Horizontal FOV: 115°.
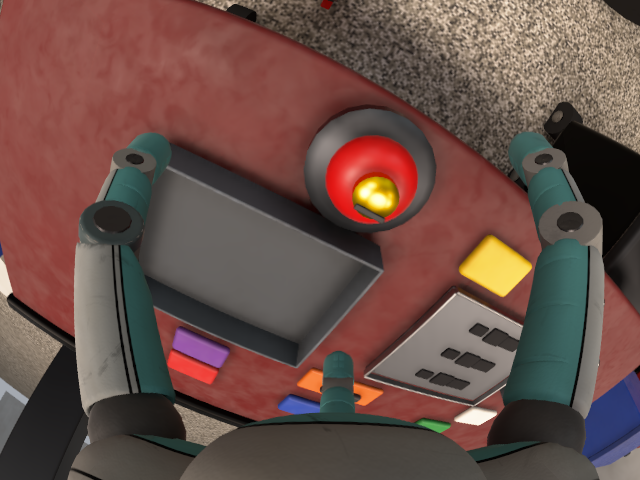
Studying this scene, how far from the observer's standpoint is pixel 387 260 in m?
0.35

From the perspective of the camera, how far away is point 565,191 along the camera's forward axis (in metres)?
0.09

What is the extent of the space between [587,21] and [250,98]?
1.41m

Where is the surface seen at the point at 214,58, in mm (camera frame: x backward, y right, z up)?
(-246, -95, 164)

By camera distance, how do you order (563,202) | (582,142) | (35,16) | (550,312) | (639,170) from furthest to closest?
1. (582,142)
2. (639,170)
3. (35,16)
4. (563,202)
5. (550,312)

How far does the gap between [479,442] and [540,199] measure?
2.894ft

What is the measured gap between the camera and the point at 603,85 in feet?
2.79

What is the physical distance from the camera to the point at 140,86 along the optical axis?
0.851 ft

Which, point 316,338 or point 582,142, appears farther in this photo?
point 582,142

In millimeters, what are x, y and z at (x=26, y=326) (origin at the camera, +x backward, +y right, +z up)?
(-2139, -2908, -857)

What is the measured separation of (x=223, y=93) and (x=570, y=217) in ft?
0.92

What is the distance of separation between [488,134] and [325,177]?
3.506ft

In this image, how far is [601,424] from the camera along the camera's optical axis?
1358 mm

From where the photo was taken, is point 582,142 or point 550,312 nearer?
point 550,312

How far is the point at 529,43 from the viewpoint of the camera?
837mm

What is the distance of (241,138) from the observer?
0.29 meters

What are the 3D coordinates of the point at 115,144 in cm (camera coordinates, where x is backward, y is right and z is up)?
(-29.4, -22.7, 10.6)

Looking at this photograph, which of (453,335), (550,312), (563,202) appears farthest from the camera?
(453,335)

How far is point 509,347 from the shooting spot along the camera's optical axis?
0.41m

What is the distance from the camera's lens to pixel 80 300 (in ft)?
0.21

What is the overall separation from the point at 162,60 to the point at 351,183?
0.22 metres

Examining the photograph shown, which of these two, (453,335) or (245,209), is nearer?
(245,209)
